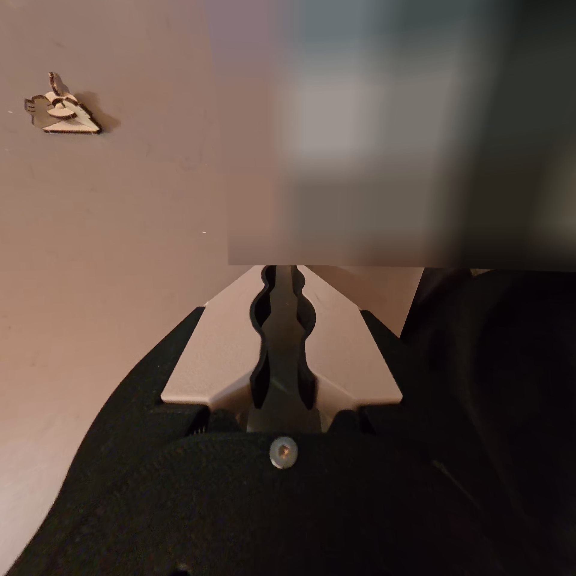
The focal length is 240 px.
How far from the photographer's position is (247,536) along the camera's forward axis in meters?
0.040

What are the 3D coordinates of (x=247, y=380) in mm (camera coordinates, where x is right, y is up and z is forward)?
(-12, -26, 68)

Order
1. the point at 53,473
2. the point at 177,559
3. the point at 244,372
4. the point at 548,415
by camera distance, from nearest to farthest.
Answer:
the point at 177,559
the point at 244,372
the point at 53,473
the point at 548,415

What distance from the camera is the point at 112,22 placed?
170 mm

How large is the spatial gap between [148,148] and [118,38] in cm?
9.0

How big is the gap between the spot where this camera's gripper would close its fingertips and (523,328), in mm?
167

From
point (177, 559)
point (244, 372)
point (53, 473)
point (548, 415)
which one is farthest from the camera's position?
point (548, 415)

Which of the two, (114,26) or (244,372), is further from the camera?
(114,26)

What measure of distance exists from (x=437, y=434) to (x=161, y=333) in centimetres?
12.8

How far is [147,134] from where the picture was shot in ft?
0.513

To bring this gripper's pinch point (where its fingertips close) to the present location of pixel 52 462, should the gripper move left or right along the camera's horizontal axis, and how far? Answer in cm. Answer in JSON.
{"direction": "left", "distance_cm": 10.5}

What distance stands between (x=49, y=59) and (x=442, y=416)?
0.273 meters

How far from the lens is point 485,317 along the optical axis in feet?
0.593

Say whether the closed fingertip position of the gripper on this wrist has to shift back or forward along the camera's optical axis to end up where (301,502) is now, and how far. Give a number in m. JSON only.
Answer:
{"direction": "back", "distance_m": 0.109}

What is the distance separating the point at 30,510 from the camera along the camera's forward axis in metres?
0.102

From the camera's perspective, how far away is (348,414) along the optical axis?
6.0 centimetres

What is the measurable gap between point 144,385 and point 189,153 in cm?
15.2

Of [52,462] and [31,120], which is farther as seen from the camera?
[31,120]

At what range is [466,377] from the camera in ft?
0.523

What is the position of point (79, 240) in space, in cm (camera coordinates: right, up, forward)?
(-11.4, 2.6, 13.2)

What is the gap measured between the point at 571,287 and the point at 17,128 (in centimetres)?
36.1

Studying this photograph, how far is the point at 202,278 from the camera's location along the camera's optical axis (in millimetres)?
144

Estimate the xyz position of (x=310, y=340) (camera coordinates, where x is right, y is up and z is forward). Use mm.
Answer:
(8, -18, 82)

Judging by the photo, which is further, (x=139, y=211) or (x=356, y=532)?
(x=139, y=211)

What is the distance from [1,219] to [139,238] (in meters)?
0.064

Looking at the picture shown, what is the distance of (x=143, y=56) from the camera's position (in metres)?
0.170

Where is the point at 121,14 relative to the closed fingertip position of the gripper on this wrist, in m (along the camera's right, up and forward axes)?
(-0.119, 0.181, 0.020)
